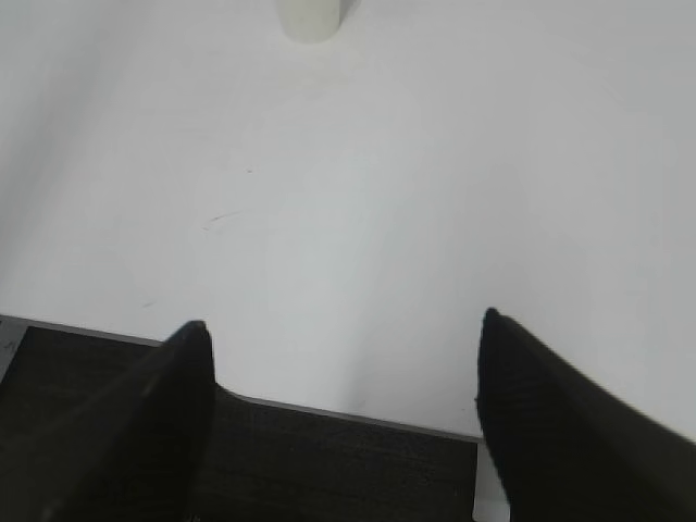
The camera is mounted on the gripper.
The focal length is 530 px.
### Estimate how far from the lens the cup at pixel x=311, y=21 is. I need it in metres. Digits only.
0.455

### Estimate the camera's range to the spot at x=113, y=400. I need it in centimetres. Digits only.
8.4

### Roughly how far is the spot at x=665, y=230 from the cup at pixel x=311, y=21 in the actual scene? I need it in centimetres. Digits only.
31.9

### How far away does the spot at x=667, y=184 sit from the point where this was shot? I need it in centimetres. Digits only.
39.2

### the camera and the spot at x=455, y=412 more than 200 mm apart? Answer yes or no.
Yes.

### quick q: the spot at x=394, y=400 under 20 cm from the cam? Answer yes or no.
No.

